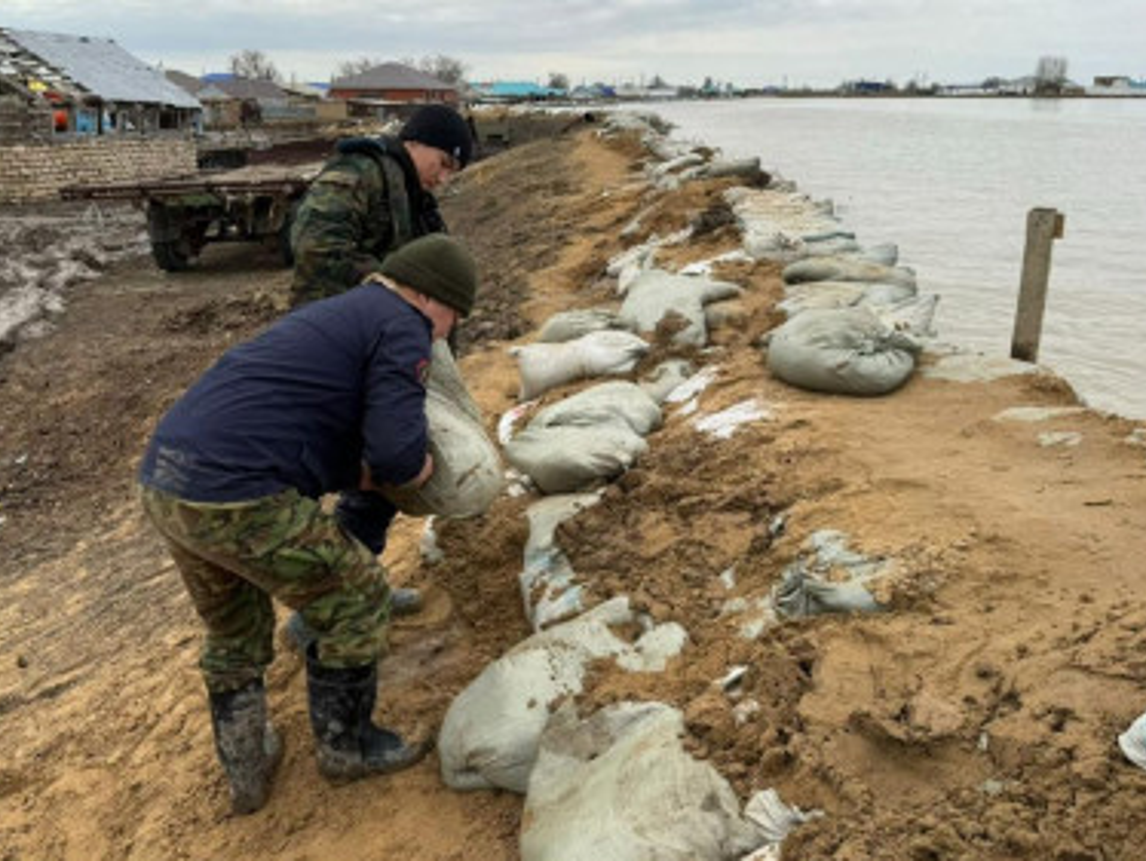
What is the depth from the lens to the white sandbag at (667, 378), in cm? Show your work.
Edge pixels: (650, 396), (688, 360)
Physical size across the line of sight: about 22.1 cm
Size in the image = sqrt((688 - 650)^2 + (396 - 360)^2) = 52 px
Focal length: about 1050 px
Depth = focal length * physical size / size in the image = 1050 * 22.1 / 52 = 446.2 cm
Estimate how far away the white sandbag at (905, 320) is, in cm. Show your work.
Edge pixels: (863, 307), (939, 299)
Physical size across the line of sight: about 32.5 cm
Size in the image = sqrt((939 - 863)^2 + (307 - 299)^2) = 76 px
Depth = focal length * physical size / size in the image = 1050 * 32.5 / 76 = 449.0 cm
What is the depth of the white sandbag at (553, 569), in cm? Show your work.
Edge pixels: (560, 494), (541, 629)
Physical size across the line of sight: about 37.9 cm
Size in the image = sqrt((560 - 541)^2 + (629 - 494)^2) = 136 px
Depth = focal length * physical size / size in the image = 1050 * 37.9 / 136 = 292.6 cm
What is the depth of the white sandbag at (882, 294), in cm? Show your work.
Edge pixels: (858, 296), (916, 296)
Physical size across the line of sight: about 25.9 cm
Size in the image = 916 - 858 = 58 px
Depth = focal length * physical size / size in the image = 1050 * 25.9 / 58 = 468.9 cm
